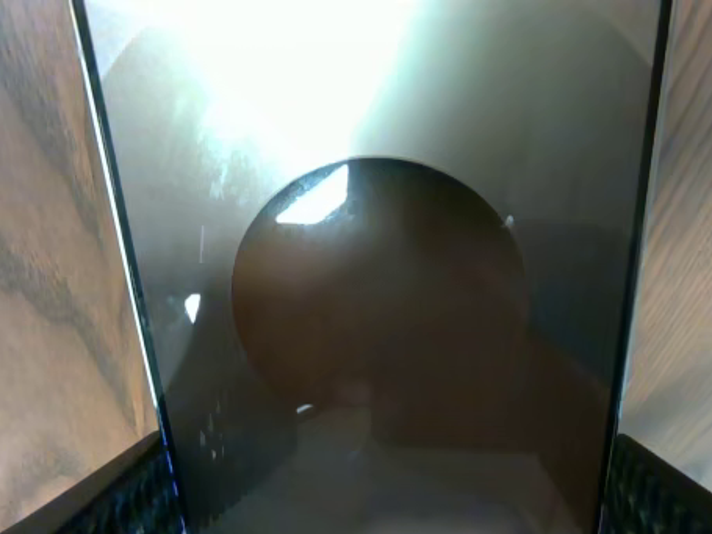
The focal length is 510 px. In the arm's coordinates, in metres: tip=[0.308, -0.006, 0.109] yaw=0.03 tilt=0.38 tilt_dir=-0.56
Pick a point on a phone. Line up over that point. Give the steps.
Phone: at (377, 155)
Where the gripper would land: (396, 462)
Gap right in the picture ≈ 0.002 m
Gap up in the picture ≈ 0.055 m
Picture right, in the arm's axes = (cos(yaw), sin(yaw)) = (cos(0.03), sin(0.03)) = (1.000, 0.030)
Picture up, in the arm's axes = (-sin(yaw), cos(yaw)) = (-0.030, 1.000)
Move = gap right * picture right + gap up * picture up = 0.002 * (1.000, 0.030) + 0.055 * (-0.030, 1.000) = (0.000, 0.055) m
Goal = tip + move = (0.308, -0.006) + (0.000, 0.055) = (0.308, 0.049) m
Length of the move = sqrt(0.000^2 + 0.055^2) = 0.055 m
Lined up before moving (within 0.02 m)? 0.055 >= 0.02, so no
